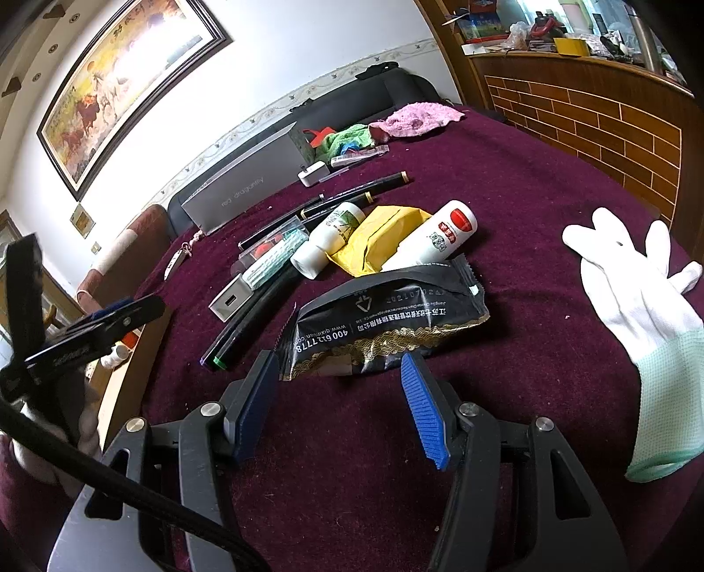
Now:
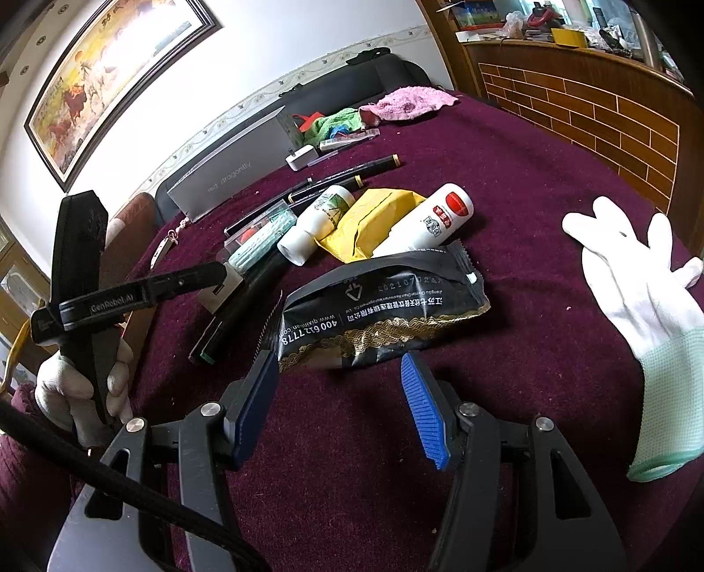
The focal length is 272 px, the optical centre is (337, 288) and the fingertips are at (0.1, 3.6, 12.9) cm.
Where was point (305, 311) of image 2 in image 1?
[317, 321]
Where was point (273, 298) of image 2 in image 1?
[287, 309]
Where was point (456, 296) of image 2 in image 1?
[459, 306]
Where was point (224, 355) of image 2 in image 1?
[238, 363]
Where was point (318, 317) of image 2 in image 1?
[330, 326]
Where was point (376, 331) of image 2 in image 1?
[385, 340]
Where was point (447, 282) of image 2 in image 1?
[450, 294]
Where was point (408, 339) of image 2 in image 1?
[415, 348]
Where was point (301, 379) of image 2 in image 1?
[313, 385]
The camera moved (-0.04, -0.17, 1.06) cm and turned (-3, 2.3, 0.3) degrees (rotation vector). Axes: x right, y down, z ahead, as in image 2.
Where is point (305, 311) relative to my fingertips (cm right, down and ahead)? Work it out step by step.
In image 1: (317, 321)
Lens distortion: small
Corrected for the turn = (317, 321) rotated by (3, -2.3, -0.3) degrees = (306, 307)
Shift in y = 307 - 311 = -4 px, too small to triangulate
Depth by eye ≈ 14.3 cm
Right of the camera = (x - centre x) * depth / focal length = (305 - 337) * 14.3 / 272 = -1.7 cm
Down from the camera = (y - centre y) * depth / focal length = (311 - 288) * 14.3 / 272 = 1.2 cm
Offset = (right, down, depth) - fingertips = (-1.7, 1.2, 14.3) - (0.1, 3.6, 12.9) = (-1.8, -2.4, 1.4) cm
Between the fingers? no
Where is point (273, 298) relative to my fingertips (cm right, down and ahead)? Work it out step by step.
In image 1: (287, 309)
Lens distortion: small
Corrected for the turn = (287, 309) rotated by (3, -2.3, -0.3) degrees = (276, 295)
Shift in x = 276 - 273 = 3 px, too small to triangulate
Depth by eye ≈ 22.9 cm
Right of the camera = (x - centre x) * depth / focal length = (273 - 337) * 22.9 / 272 = -5.4 cm
Down from the camera = (y - centre y) * depth / focal length = (298 - 288) * 22.9 / 272 = 0.8 cm
Offset = (right, down, depth) - fingertips = (-5.4, 0.8, 22.9) - (0.1, 3.6, 12.9) = (-5.5, -2.8, 10.0) cm
Between the fingers? no
